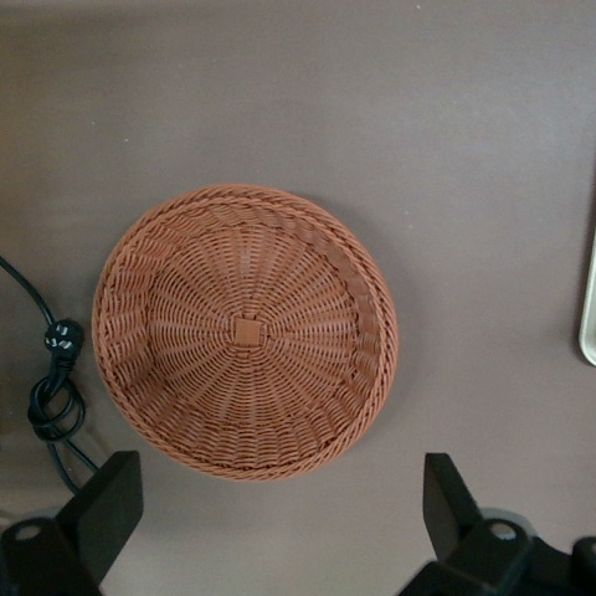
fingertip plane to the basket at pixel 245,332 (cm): 33
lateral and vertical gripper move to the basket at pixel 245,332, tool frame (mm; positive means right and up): (-65, -31)
